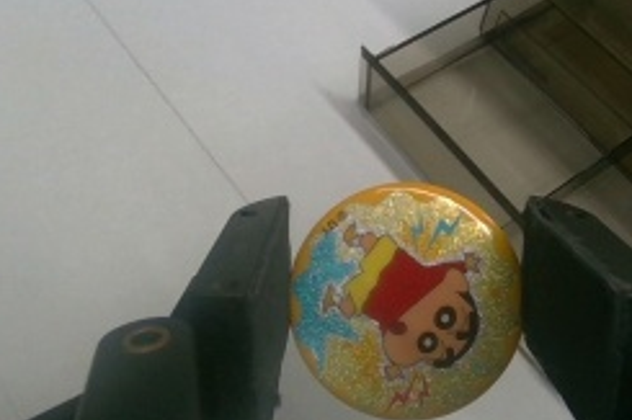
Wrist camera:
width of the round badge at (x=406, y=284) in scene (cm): 3.6
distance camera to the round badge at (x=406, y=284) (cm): 8.6
